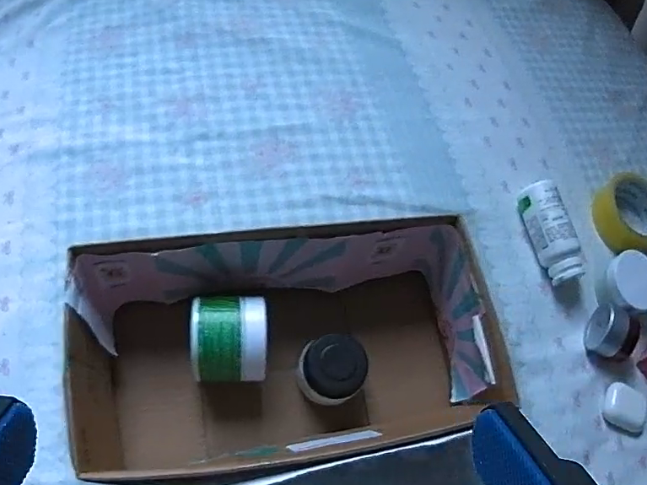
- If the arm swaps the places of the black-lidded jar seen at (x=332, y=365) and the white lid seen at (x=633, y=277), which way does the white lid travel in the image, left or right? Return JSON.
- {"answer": "left"}
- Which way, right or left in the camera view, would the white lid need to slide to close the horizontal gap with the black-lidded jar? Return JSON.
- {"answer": "left"}
